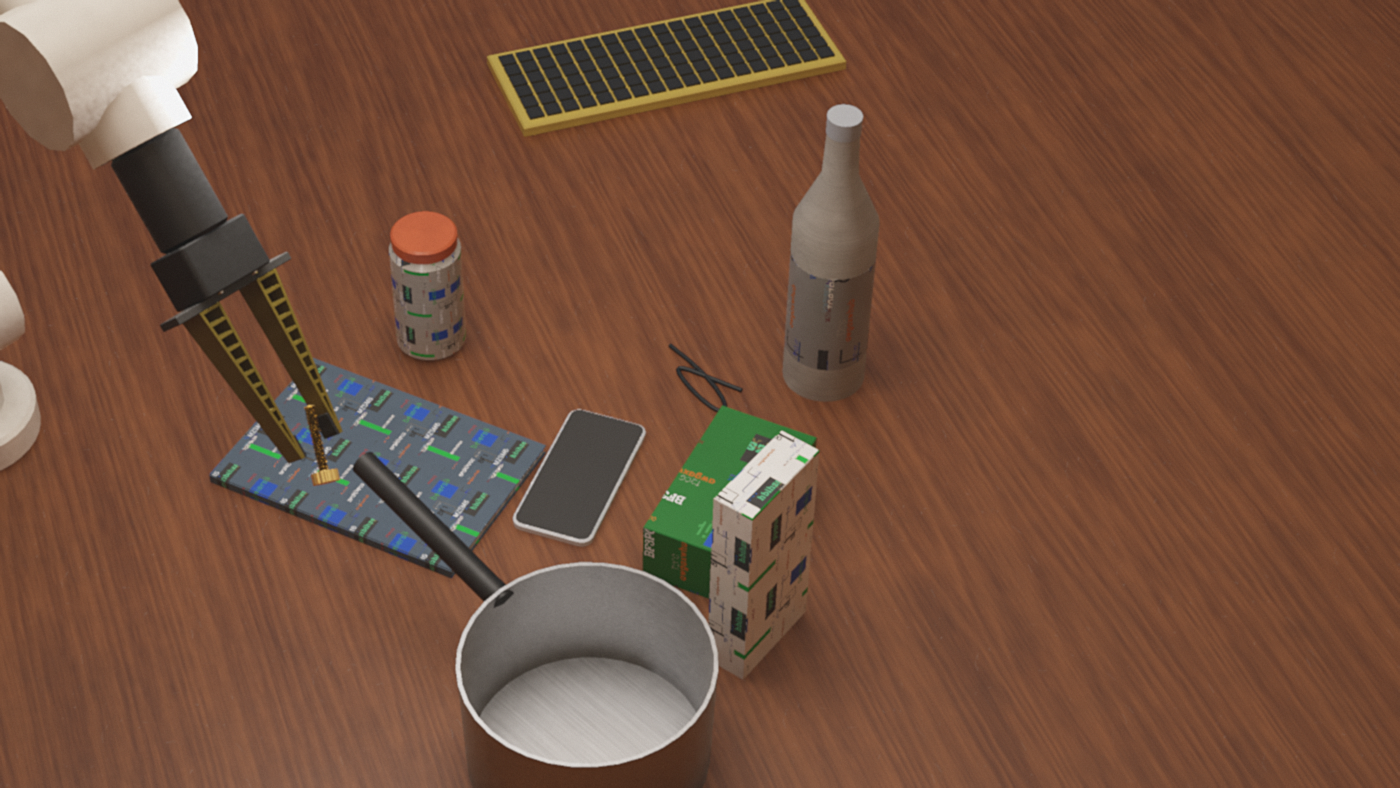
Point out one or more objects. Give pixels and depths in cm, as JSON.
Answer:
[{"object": "pot", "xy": [572, 668], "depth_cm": 198.5}]

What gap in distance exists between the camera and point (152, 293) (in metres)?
2.302

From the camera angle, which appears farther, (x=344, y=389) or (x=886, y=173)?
(x=886, y=173)

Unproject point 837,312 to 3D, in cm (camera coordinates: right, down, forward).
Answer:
(12.2, -7.2, 214.2)

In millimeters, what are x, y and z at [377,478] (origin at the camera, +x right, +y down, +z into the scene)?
(-259, 68, 1946)

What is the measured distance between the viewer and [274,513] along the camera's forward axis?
2.105 m

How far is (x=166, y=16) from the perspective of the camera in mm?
1630

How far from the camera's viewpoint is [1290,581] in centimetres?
207.7

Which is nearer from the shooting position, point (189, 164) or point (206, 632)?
point (189, 164)

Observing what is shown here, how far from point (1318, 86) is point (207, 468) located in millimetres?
1242

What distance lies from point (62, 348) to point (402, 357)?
0.315 meters

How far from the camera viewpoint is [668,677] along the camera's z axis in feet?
6.476

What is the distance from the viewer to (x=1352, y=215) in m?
2.428

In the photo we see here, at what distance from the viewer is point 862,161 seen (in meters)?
2.470

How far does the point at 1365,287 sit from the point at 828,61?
0.607m

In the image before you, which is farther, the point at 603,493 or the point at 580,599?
the point at 603,493

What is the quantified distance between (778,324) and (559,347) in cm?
20.9

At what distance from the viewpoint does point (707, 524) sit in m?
2.025
